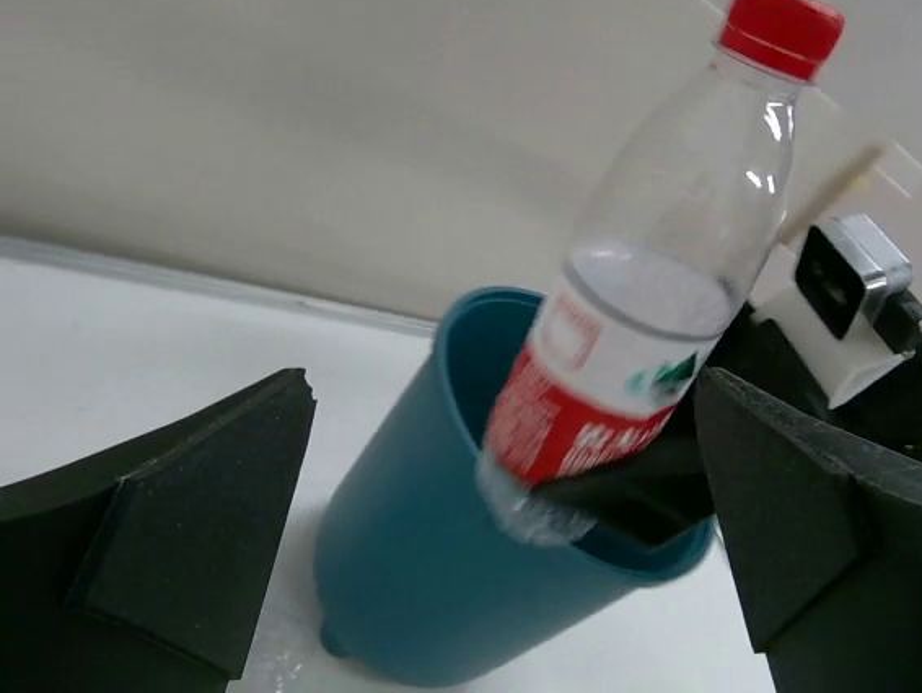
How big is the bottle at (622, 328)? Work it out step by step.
Actual span: about 22.0 cm
Endpoints: (507, 528), (811, 2)
Span in the image = sqrt((811 - 507)^2 + (528 - 2)^2) = 608 px
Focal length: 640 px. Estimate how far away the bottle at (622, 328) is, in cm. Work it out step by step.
Depth = focal length * actual span / span in the image = 640 * 22.0 / 608 = 23.2 cm
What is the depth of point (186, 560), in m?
0.10
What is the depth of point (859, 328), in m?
0.27
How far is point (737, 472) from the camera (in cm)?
12.2
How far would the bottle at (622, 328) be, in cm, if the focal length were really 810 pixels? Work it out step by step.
Depth = focal length * actual span / span in the image = 810 * 22.0 / 608 = 29.3 cm
